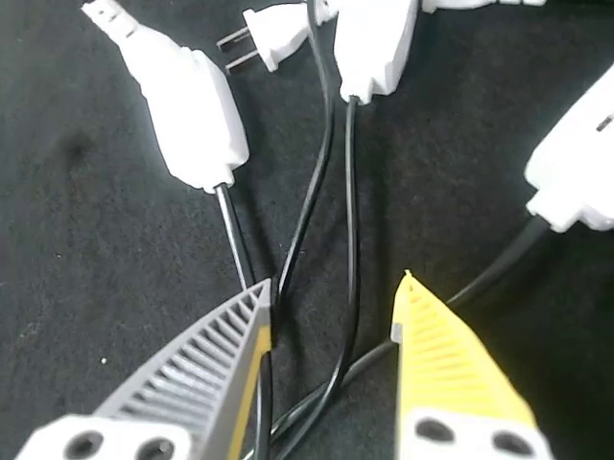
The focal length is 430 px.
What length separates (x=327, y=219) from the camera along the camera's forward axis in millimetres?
160

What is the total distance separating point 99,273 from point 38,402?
0.07 meters

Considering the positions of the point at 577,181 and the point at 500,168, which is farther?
the point at 500,168

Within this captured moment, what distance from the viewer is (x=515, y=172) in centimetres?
13.7

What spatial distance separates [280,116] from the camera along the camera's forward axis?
0.18m

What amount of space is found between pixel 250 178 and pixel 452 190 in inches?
3.09

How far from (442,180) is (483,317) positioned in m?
0.05

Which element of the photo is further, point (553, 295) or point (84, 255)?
point (84, 255)

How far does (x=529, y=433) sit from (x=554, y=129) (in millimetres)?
86

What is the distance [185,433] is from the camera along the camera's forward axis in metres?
0.07

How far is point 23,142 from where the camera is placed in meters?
0.24

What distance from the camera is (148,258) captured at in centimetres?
19.1

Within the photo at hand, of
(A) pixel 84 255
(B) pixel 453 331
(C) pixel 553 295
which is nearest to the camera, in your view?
(B) pixel 453 331

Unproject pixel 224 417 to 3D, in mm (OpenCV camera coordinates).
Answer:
(-16, 36, 84)

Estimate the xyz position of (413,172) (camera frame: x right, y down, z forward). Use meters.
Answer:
(0.037, -0.020, 0.150)

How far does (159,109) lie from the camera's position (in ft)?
0.56

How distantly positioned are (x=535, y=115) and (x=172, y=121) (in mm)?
129

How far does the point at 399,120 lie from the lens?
156 mm

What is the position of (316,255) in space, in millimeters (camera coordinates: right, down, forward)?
(4, 9, 159)

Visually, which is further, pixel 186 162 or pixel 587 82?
pixel 186 162

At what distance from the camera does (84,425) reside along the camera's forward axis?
0.244 feet

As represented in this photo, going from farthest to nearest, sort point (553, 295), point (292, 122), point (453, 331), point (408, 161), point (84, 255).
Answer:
point (84, 255), point (292, 122), point (408, 161), point (553, 295), point (453, 331)

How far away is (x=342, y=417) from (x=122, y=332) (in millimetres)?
104
